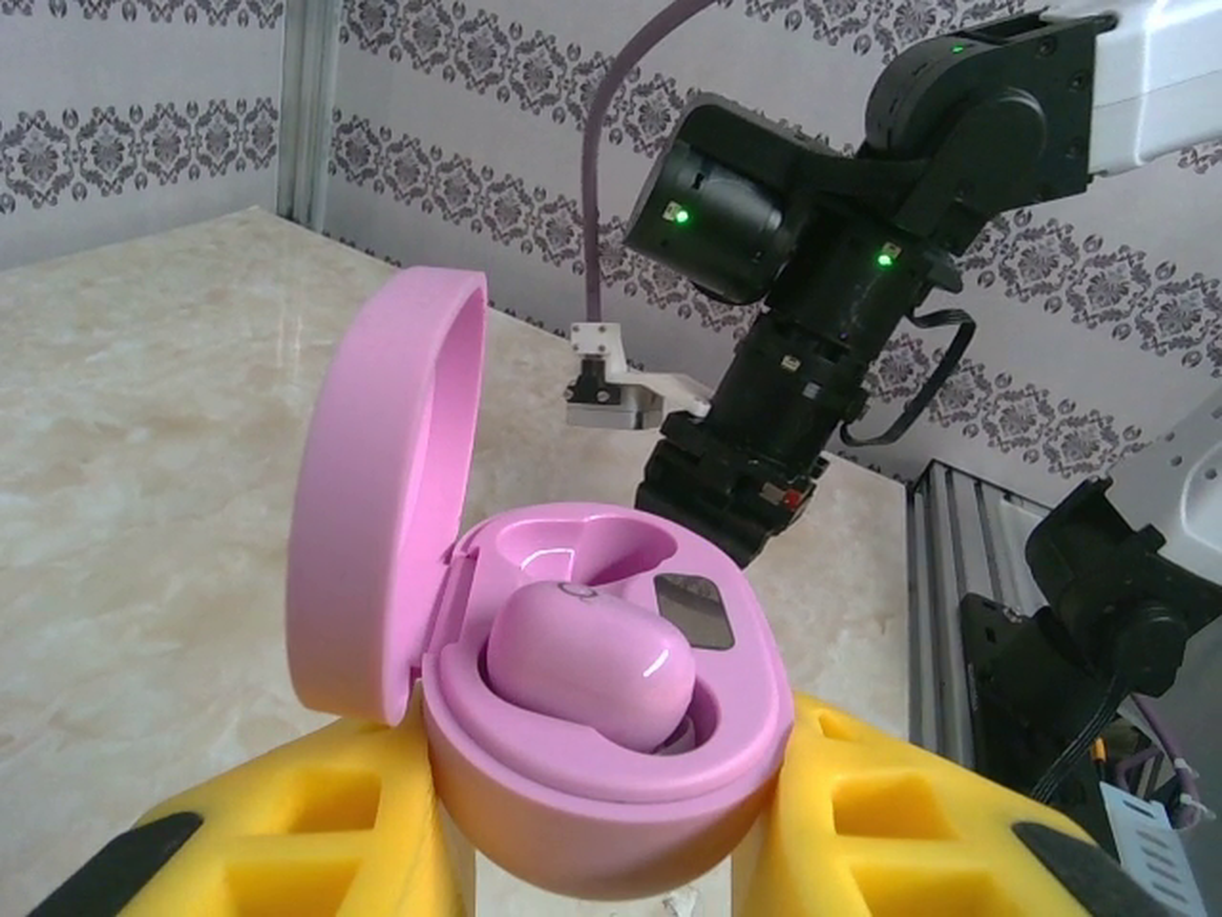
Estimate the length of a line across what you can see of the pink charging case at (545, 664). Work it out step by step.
Actual span: about 5.8 cm
Edges: (317, 402), (717, 860)
Span in the image = sqrt((717 - 317)^2 + (860 - 402)^2) = 608 px
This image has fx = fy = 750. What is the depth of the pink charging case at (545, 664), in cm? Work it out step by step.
Depth = focal length * actual span / span in the image = 750 * 5.8 / 608 = 7.2 cm
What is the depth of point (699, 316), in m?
0.749
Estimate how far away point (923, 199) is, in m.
0.275
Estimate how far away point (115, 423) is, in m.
0.455
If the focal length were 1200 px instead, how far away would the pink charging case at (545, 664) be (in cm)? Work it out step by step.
Depth = focal length * actual span / span in the image = 1200 * 5.8 / 608 = 11.4 cm
